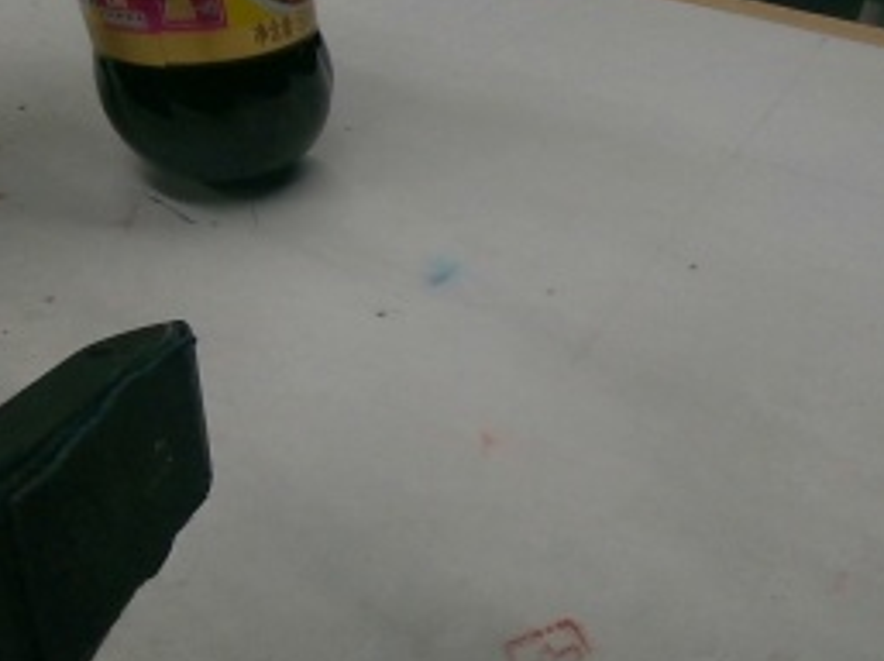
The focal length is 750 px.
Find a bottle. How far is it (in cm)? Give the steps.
Location: (221, 91)
Edge pixels: (94, 57), (314, 18)
Size in pixels = sqrt((314 - 94)^2 + (57 - 18)^2) = 223 px
Real size: about 5.9 cm
Depth = focal length * real size / size in pixels = 750 * 5.9 / 223 = 19.8 cm
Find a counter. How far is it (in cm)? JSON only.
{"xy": [741, 256], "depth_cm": 22.1}
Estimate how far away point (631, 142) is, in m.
0.272
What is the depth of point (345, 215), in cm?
22.5
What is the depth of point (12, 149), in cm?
24.3
